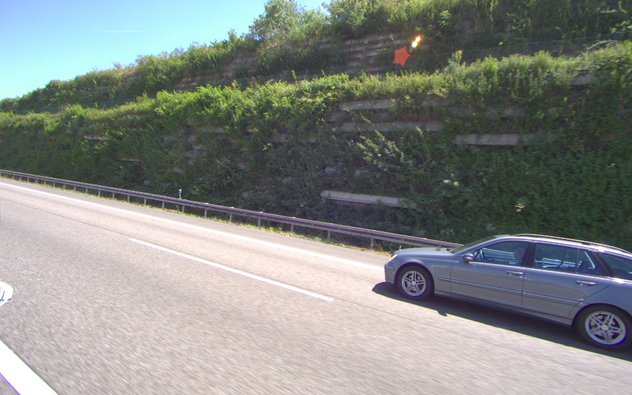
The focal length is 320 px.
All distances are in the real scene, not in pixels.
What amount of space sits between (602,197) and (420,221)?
6.44 metres

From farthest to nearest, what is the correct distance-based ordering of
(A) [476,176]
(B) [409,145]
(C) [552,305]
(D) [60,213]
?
(B) [409,145] > (A) [476,176] > (D) [60,213] > (C) [552,305]

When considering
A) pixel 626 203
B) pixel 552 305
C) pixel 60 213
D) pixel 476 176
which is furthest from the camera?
pixel 476 176

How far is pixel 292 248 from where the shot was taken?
34.9 ft

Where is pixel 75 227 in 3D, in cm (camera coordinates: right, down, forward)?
(-688, 58, 922)

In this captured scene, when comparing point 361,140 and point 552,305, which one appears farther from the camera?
point 361,140

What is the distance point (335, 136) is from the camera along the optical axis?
18114 mm

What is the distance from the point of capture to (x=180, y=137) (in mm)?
24894

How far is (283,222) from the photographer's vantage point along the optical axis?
1495 centimetres

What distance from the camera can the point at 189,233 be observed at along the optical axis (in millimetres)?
11097

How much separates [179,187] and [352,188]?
13735 mm

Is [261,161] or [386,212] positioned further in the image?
[261,161]

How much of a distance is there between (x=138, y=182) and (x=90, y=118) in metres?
12.5

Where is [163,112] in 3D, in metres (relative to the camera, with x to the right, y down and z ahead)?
(-12.67, -7.41, 26.66)

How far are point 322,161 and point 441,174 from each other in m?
6.48

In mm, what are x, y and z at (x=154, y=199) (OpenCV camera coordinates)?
(-10136, -421, 20181)

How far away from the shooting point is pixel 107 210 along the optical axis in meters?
15.6

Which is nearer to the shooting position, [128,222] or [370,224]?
[128,222]

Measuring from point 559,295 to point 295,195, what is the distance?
1424 centimetres

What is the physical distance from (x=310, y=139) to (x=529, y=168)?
11.0 metres

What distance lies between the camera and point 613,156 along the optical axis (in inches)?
468

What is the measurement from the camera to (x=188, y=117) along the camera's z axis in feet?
82.4

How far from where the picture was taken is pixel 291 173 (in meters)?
18.7
